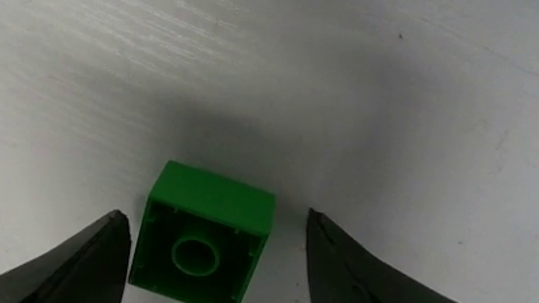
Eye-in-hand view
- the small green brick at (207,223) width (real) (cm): 3
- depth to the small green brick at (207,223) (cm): 13
